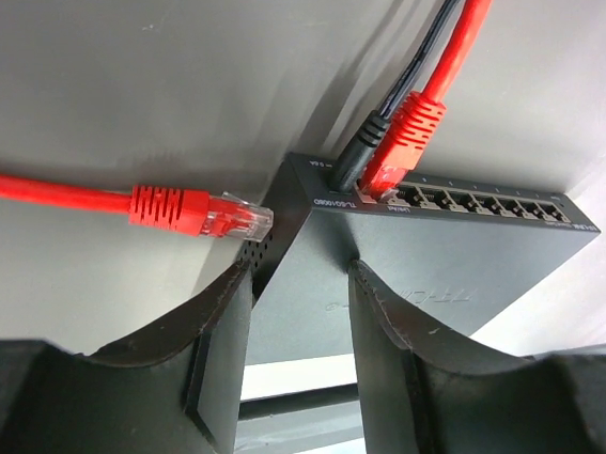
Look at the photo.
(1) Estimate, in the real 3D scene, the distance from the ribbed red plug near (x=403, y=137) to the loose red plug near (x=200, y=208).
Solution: 6.6 cm
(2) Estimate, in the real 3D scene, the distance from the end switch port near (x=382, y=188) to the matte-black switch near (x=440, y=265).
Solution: 5.7 cm
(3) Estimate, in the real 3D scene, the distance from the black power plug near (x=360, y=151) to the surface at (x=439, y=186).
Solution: 5.1 cm
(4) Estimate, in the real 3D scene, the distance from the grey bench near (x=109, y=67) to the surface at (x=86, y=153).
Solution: 2.7 cm
